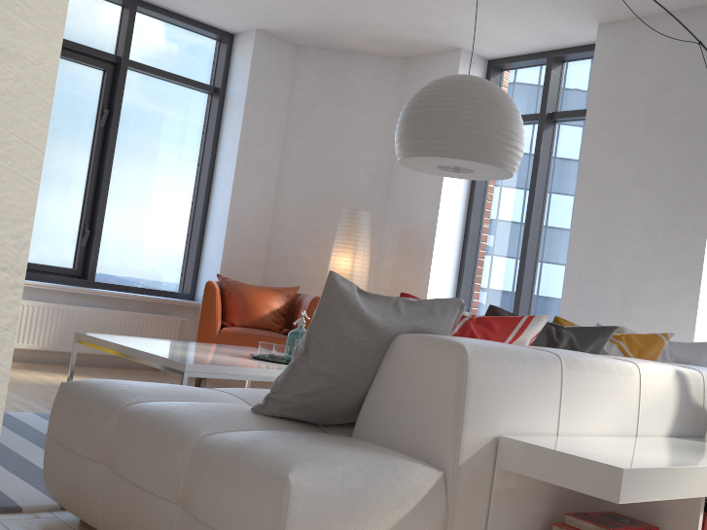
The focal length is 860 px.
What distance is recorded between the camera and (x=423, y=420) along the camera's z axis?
2213mm

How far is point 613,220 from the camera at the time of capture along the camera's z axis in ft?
19.3

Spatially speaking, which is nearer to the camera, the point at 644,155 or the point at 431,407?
the point at 431,407

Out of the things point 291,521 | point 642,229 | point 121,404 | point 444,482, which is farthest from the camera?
point 642,229

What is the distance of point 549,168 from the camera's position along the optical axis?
690cm

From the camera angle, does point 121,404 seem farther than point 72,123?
No

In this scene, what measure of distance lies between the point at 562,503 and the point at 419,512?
0.56 m

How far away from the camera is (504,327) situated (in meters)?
2.70

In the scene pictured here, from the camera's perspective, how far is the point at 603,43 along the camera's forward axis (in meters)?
6.13

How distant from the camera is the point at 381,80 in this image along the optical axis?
7659 millimetres

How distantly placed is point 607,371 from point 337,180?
5265 mm

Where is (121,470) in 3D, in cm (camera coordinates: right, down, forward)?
(-63, 55, 231)

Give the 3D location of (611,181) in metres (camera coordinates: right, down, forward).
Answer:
(1.77, -0.57, 5.93)

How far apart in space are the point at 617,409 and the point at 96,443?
152 cm

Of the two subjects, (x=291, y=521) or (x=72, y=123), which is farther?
(x=72, y=123)

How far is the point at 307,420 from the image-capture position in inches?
95.9

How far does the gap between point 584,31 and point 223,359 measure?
13.1ft

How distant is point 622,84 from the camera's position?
5966 millimetres

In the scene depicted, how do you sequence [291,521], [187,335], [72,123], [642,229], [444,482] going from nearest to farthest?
[291,521] < [444,482] < [642,229] < [72,123] < [187,335]

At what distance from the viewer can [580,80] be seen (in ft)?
22.3

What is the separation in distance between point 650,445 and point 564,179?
4.56 metres

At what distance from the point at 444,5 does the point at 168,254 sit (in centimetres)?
317

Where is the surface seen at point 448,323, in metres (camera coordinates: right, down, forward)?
(0.27, 0.17, 2.49)
